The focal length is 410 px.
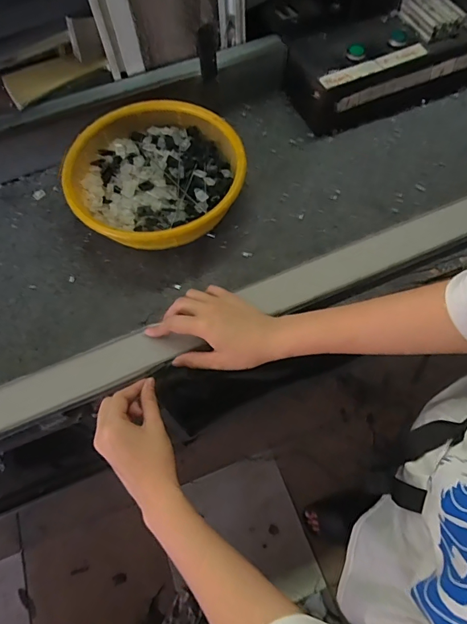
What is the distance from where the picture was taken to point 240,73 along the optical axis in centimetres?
64.3

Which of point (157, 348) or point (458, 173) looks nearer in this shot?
point (157, 348)

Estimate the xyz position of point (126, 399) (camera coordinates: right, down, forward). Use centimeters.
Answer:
(-11.8, 9.6, 45.4)

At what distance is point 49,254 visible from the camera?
573mm

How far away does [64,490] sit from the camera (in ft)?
3.92

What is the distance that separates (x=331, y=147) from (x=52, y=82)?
41.9 cm

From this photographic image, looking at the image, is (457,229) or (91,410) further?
(457,229)

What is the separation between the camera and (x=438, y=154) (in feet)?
2.04

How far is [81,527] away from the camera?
1.19 meters

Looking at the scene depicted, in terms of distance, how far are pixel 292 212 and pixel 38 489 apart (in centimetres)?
106.5

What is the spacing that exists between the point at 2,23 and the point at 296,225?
493mm

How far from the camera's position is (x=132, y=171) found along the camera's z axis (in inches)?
22.82

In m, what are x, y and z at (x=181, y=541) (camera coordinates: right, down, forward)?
(-0.048, 0.209, 0.378)

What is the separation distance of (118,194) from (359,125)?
39.1 cm

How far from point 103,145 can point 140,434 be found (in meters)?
0.41

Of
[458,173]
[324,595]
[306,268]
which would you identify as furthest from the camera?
[324,595]

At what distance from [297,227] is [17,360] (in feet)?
1.32

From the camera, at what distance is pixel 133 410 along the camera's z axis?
461 mm

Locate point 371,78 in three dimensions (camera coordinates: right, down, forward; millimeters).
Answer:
(201, -339, 603)

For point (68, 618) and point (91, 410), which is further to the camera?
point (68, 618)

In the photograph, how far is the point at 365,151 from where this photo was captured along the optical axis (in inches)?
24.98

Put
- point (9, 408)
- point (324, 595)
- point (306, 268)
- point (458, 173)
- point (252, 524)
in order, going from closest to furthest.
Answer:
point (9, 408), point (306, 268), point (458, 173), point (324, 595), point (252, 524)

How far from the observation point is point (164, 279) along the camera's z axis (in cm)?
55.4
